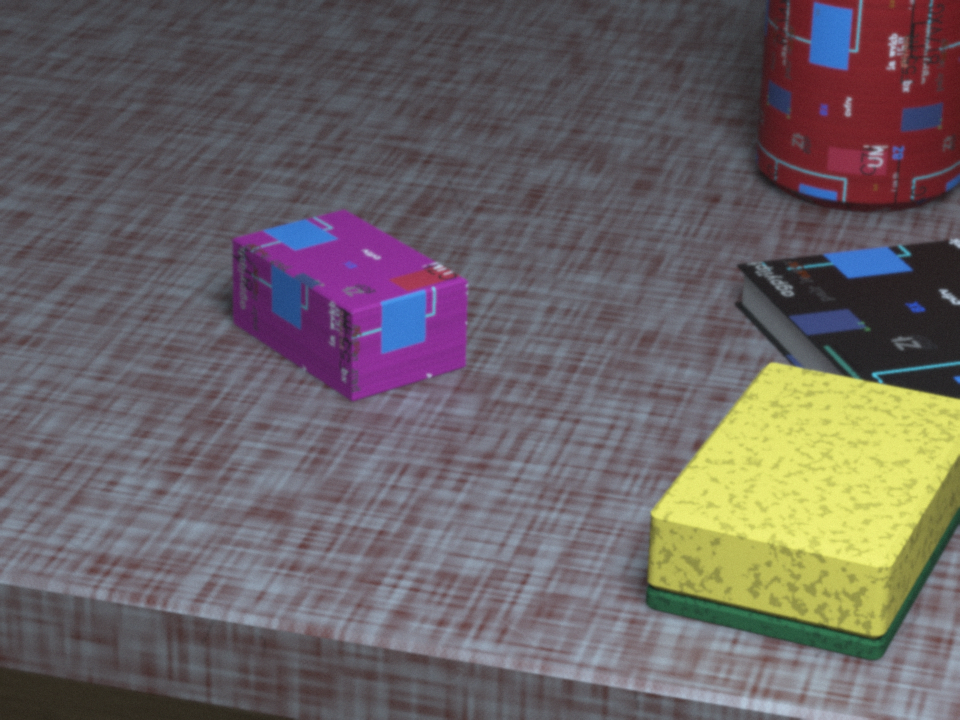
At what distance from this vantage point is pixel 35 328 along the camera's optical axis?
0.902m

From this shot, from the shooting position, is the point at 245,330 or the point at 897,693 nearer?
the point at 897,693

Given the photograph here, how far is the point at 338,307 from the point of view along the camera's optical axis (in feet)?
2.801

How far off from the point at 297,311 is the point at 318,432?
1.85 inches

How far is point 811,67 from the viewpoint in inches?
38.62

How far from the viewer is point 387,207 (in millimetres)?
996

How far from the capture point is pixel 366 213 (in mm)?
991

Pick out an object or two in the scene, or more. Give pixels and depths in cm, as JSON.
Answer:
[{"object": "box", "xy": [349, 304], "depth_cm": 85.2}]

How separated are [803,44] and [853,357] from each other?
15.6cm

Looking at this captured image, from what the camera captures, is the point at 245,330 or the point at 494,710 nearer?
the point at 494,710

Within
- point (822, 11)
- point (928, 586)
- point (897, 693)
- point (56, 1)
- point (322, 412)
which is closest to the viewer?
point (897, 693)

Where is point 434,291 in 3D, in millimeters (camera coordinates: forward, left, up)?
(865, 14, 20)

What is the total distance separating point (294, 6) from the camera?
118.1cm

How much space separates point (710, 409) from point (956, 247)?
4.96 inches

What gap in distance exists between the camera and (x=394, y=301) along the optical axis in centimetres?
85.7

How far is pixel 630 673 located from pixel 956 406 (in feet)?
0.444

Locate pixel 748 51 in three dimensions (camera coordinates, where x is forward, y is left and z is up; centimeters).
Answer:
(114.6, -10.6, 12.1)

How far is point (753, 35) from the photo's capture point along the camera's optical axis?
3.816 ft
